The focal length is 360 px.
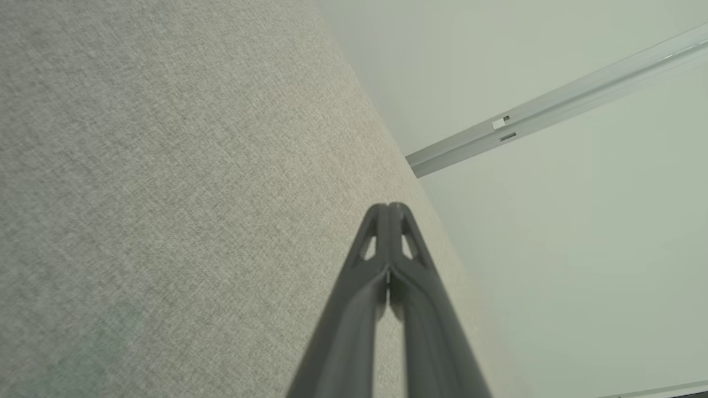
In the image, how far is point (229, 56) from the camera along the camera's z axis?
23.0cm

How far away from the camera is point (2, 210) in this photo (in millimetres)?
119

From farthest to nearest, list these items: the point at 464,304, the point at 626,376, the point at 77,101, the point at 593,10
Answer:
the point at 626,376 > the point at 593,10 > the point at 464,304 > the point at 77,101

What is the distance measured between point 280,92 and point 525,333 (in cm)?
103.1

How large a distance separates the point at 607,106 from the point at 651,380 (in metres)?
0.866

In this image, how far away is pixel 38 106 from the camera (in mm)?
135

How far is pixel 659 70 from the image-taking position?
1.879 feet

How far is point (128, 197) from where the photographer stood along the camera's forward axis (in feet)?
0.498

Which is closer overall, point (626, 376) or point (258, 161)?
point (258, 161)

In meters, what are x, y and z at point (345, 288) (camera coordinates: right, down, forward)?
(-0.002, 0.019, 0.074)

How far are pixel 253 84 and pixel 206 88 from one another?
0.041 metres

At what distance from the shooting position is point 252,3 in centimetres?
27.4

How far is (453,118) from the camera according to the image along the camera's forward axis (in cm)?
73.0

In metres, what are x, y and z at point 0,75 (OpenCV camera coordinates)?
(-0.128, -0.045, 0.128)

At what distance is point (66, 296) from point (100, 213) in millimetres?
32

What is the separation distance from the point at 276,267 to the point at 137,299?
0.238ft

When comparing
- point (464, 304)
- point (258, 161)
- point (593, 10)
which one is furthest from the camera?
point (593, 10)

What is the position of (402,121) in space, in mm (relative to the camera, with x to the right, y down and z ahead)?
(107, -172, 764)

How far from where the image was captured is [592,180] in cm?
71.6

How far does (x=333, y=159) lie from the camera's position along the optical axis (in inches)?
11.39

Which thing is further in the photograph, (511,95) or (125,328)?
(511,95)

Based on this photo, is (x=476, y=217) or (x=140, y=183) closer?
(x=140, y=183)

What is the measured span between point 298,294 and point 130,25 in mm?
167
